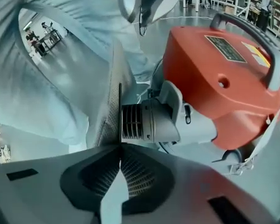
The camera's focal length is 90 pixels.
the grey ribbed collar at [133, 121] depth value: 4.6 inches
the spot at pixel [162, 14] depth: 2.9 inches
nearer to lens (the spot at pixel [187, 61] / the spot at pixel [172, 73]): The spot at pixel [187, 61]
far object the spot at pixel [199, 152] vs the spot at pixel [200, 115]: The spot at pixel [199, 152]
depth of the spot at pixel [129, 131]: 5.1 inches
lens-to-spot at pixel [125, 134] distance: 5.3 inches
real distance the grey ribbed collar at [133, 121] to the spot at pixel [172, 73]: 3.3 inches
